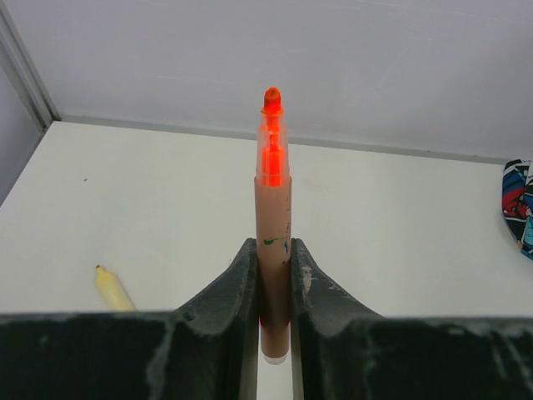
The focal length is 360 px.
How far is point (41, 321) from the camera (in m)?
0.03
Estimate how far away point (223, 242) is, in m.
0.50
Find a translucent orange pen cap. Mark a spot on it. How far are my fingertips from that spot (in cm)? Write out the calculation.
Where the fingertips would meet: at (275, 246), depth ≈ 14.9 cm
Translucent orange pen cap: at (273, 162), depth ≈ 9.8 cm
Forward = object depth − fingertip depth = 9.8 − 14.9 = -5.1 cm
Right of the fingertips ≈ 0.0 cm
Down from the fingertips ≈ -2.9 cm
Distance = √(forward² + right² + down²) = √((-5.1)² + 0.0² + (-2.9)²) = 5.9 cm
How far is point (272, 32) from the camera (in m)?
0.51
